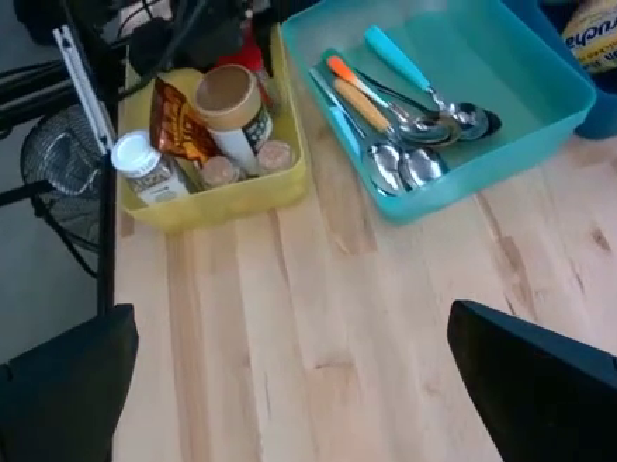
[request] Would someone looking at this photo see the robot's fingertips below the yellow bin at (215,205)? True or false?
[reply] True
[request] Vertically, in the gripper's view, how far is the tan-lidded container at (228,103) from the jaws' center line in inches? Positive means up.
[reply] 1.4
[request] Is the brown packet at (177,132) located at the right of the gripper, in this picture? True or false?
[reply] False
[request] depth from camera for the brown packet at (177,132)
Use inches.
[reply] 17.0
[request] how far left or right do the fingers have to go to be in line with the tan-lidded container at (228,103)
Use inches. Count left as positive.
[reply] 1.6
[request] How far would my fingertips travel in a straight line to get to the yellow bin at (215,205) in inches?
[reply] 13.7
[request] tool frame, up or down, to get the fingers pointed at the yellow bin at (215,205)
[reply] down
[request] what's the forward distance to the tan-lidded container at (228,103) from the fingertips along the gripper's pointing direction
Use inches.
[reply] 13.2
